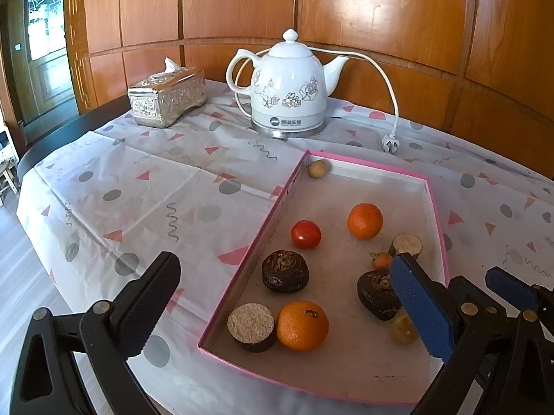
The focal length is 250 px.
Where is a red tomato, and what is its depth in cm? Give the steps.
Pixel: (306, 234)
Opposite edges: (290, 234), (321, 234)
Span in pixels = 321 - 290 = 31 px
Real span ≈ 3.0 cm
Depth = focal length × real span / span in pixels = 250 × 3.0 / 31 = 24.2 cm
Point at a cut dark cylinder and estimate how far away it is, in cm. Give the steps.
Pixel: (285, 273)
Opposite edges: (261, 271), (308, 271)
Span in pixels = 308 - 261 = 47 px
Real span ≈ 4.0 cm
Depth = focal length × real span / span in pixels = 250 × 4.0 / 47 = 21.3 cm
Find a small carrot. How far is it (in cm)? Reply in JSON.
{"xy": [381, 260], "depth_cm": 21.5}
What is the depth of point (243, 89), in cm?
46.6
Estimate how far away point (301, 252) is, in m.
0.247
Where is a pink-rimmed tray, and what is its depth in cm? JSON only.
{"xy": [358, 363], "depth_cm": 15.2}
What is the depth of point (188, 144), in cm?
43.7
